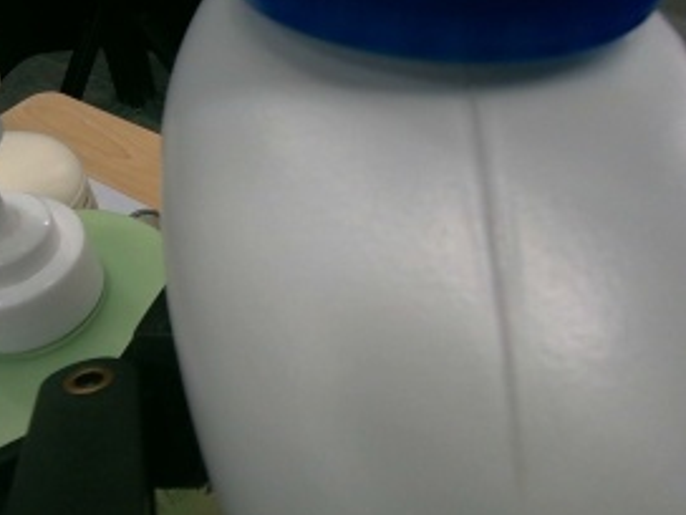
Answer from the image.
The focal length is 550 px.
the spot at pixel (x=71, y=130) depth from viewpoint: 495 millimeters
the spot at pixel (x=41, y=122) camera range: 502 millimeters
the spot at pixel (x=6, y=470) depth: 75 millimeters
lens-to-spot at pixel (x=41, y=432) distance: 67 millimeters
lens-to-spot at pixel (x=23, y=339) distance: 126 millimeters
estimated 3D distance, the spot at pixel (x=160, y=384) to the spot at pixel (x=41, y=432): 18 millimeters
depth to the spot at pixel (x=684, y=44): 1369 millimeters
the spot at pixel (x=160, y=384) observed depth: 83 millimeters
